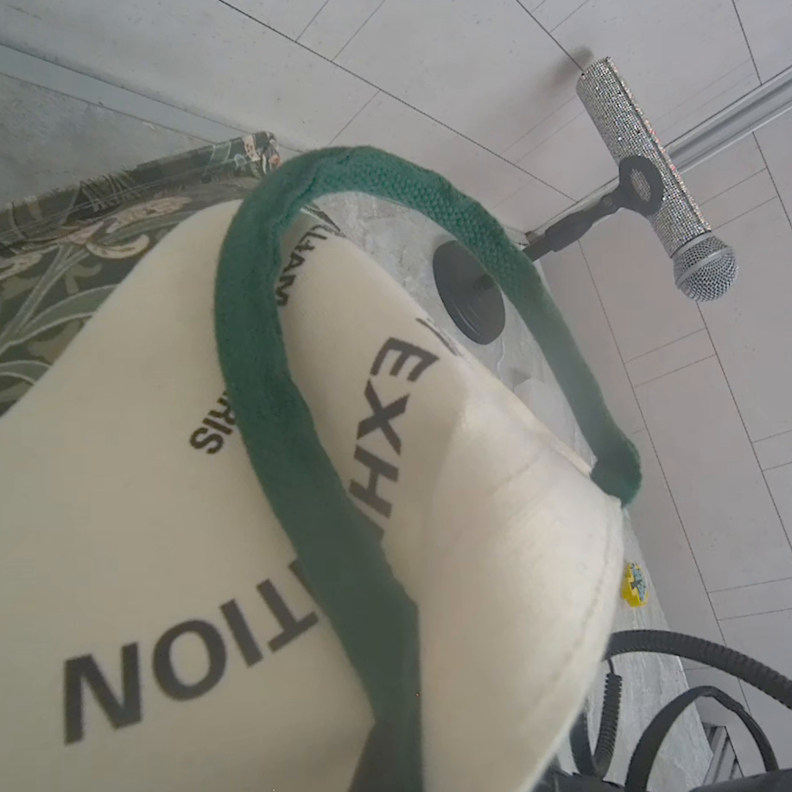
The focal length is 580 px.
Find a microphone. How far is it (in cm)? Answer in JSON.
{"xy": [706, 268], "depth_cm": 47.8}
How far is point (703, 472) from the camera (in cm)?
82.0
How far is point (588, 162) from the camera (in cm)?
74.4
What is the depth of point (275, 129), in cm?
48.8
